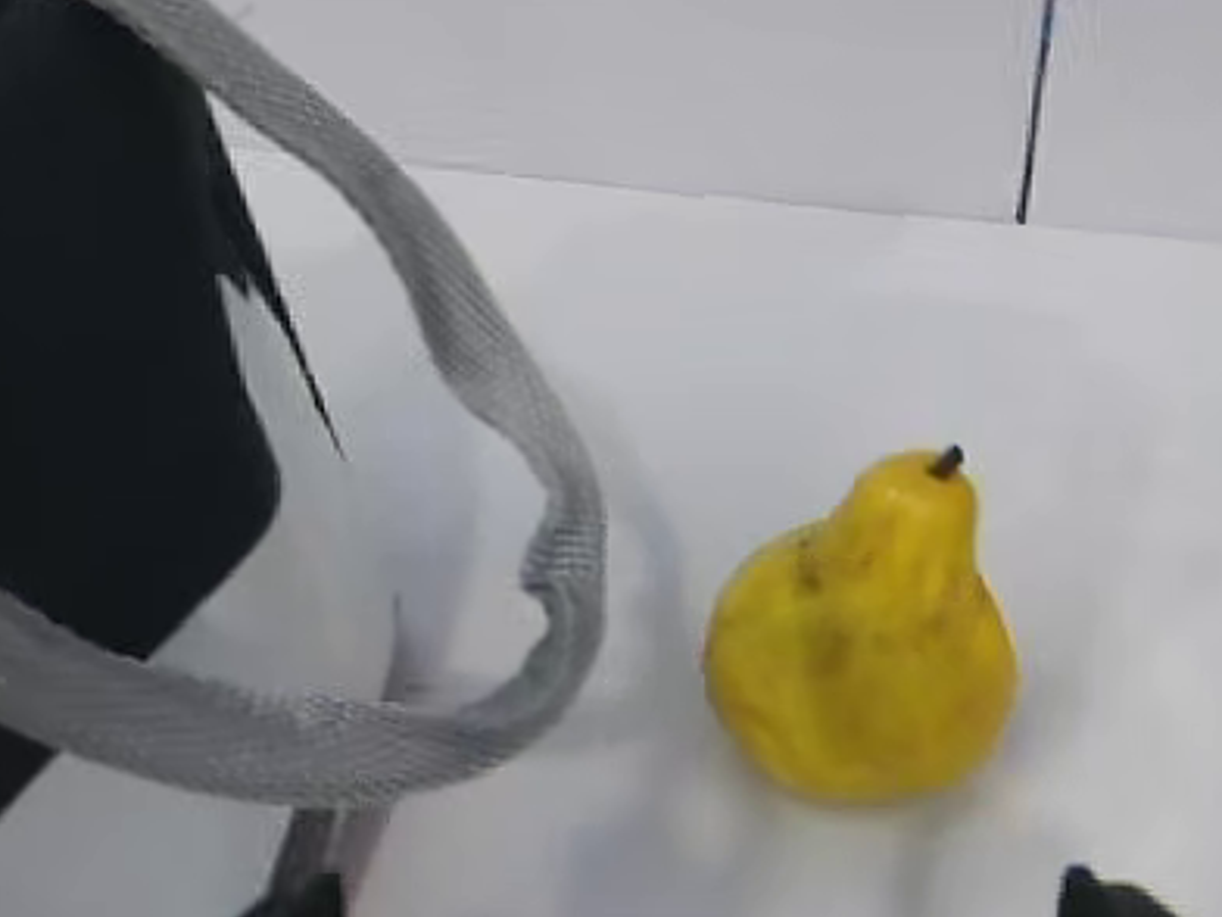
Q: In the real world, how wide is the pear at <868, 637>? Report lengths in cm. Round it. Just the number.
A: 7
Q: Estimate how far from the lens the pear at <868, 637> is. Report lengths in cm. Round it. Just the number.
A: 34
